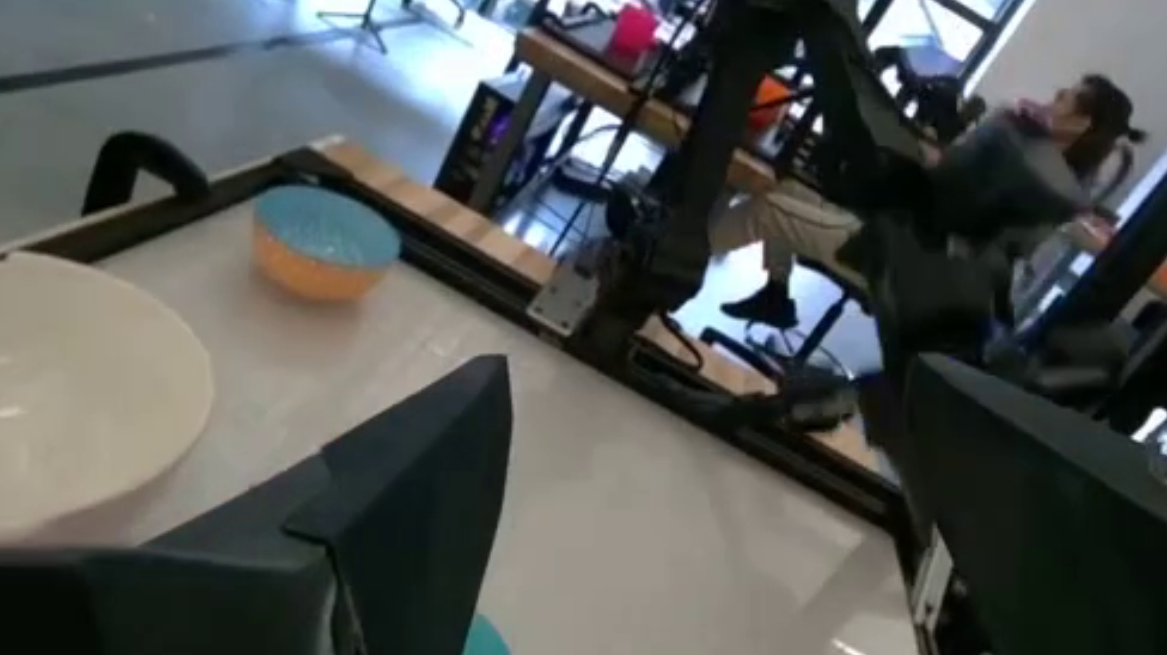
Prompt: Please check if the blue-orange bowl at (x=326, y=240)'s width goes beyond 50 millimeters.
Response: yes

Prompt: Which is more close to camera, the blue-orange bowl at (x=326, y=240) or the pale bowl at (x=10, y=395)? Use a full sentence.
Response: For the blue-orange bowl at (x=326, y=240) versus the pale bowl at (x=10, y=395), closer to the camera is the pale bowl.

